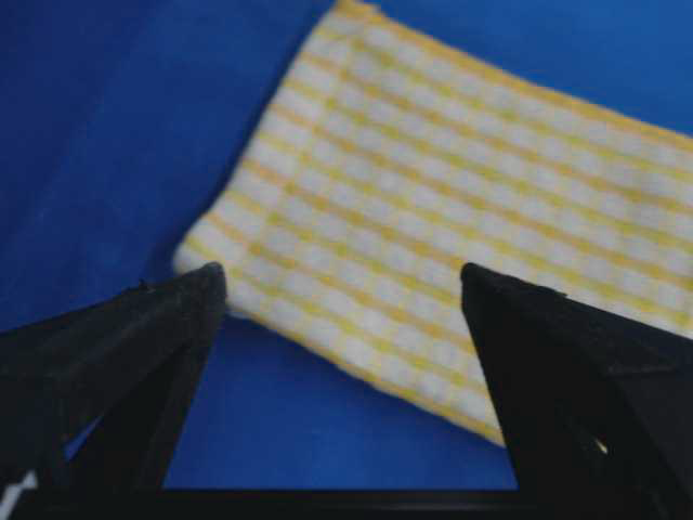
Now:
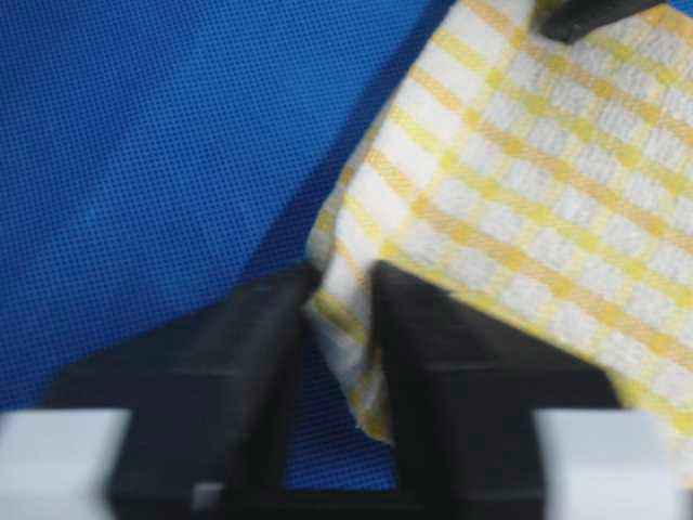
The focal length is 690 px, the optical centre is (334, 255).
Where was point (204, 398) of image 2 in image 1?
on the gripper
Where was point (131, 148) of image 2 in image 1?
[67, 175]
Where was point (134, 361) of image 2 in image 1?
on the gripper
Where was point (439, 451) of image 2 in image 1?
on the gripper
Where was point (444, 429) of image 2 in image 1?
on the gripper
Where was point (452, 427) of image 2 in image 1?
on the gripper
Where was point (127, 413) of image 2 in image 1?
on the gripper
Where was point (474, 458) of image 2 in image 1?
on the gripper
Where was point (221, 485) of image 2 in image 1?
on the gripper
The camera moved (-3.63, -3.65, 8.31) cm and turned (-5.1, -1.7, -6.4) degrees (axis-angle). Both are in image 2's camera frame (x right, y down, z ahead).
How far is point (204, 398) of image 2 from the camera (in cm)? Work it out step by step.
Match in image 1: it moves with the camera, so can't triangulate
Depth ≈ 9.0 cm
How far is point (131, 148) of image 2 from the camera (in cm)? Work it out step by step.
Match in image 1: (67, 175)
Lens distortion: small
With the camera's turn undone = (67, 175) rotated by (5.1, 1.7, 6.4) degrees = (100, 85)
Parallax in y = 85 − 148 = -63 px
Pixels from centre = 85 − 255 = -170 px
Depth = (focal length × move down − pixels from centre × move ahead) / parallax = (690 × (-3.65) − (-170) × 8.31) / (-63) = (-2518.5 − (-1412.7)) / (-63) = -1105.8 / (-63) = 17.6 cm
